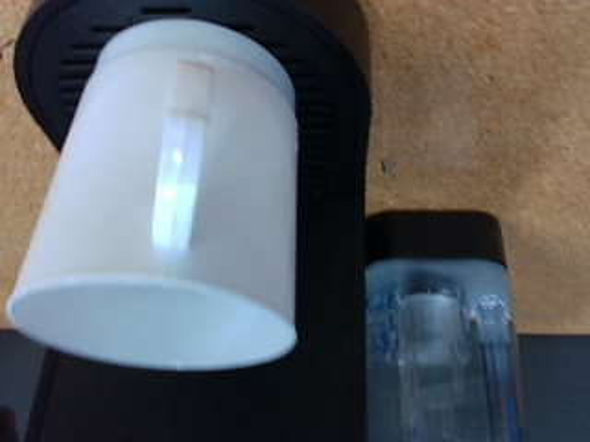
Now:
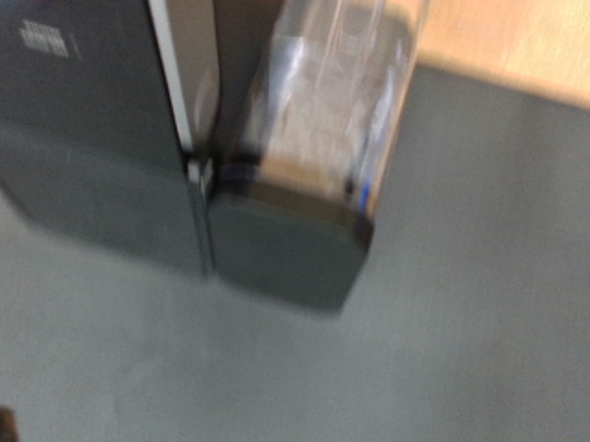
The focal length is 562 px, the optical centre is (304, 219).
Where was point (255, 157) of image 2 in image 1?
out of view
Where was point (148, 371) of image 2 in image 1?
out of view
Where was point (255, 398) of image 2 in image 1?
out of view
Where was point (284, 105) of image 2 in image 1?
out of view
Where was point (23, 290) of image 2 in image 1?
out of view
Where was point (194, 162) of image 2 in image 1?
out of view
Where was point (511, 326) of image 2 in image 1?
out of view
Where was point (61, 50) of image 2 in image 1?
out of view
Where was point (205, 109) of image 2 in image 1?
out of view
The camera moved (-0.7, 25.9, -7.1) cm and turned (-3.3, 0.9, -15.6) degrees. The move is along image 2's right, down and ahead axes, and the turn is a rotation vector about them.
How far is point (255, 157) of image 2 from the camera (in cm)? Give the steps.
Match in image 1: out of view, so can't triangulate
Estimated depth ≈ 25.8 cm
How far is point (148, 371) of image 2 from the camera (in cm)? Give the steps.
Match in image 1: out of view, so can't triangulate
Estimated depth ≈ 41.6 cm
